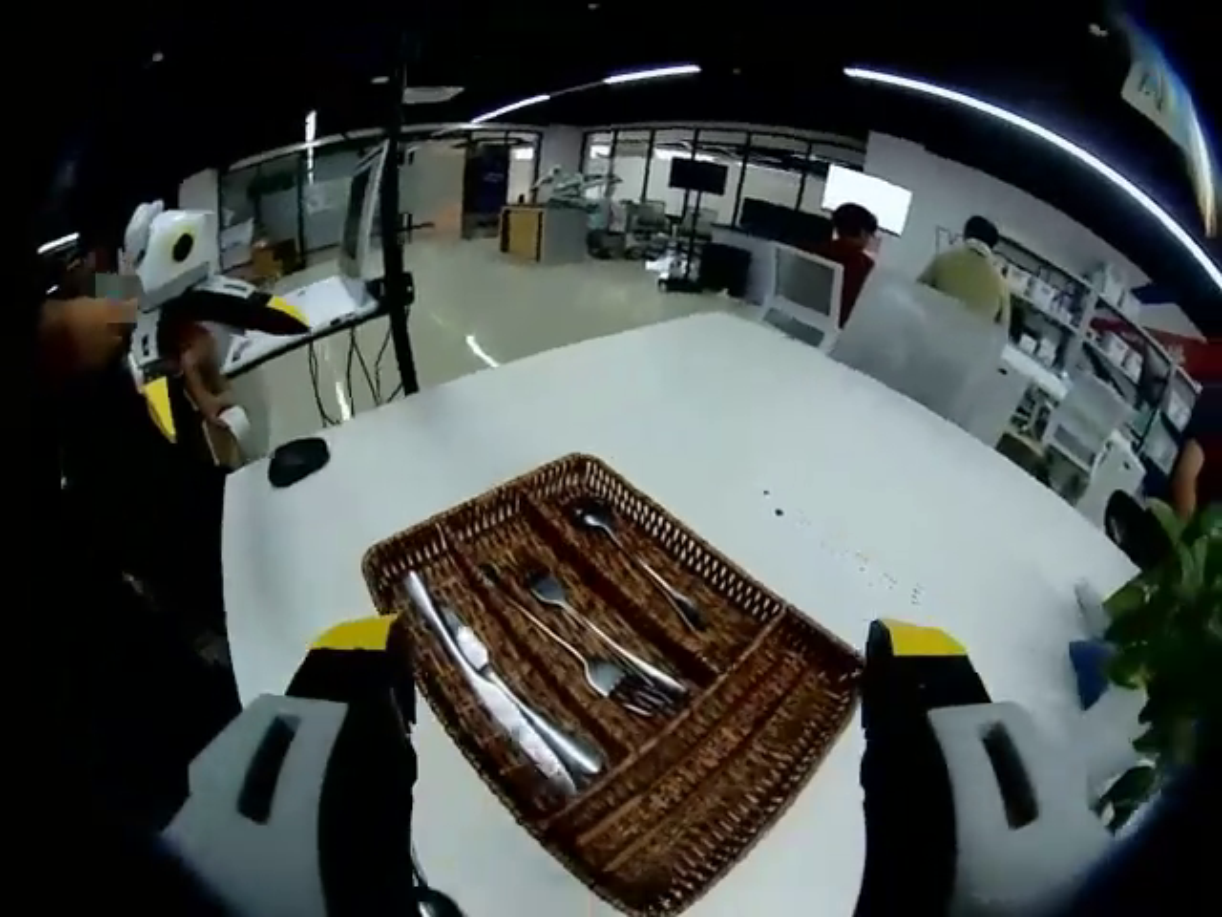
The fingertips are eight inches off the table.
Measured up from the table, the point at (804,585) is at zero inches.
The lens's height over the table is twelve inches.
